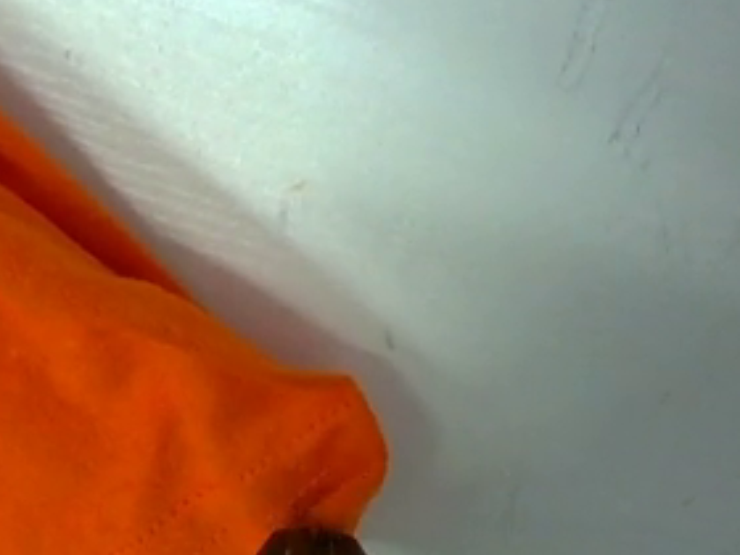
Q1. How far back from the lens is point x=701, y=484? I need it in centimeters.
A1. Its depth is about 15.2 cm.

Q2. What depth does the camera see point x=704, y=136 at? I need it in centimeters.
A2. I'd say 13.7 cm.

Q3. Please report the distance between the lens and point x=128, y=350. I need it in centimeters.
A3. Maybe 14.4 cm.

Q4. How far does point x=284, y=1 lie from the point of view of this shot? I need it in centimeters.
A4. Somewhere near 13.5 cm.

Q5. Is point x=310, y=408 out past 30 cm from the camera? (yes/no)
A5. No

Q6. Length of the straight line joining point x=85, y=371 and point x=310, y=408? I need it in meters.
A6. ~0.032 m

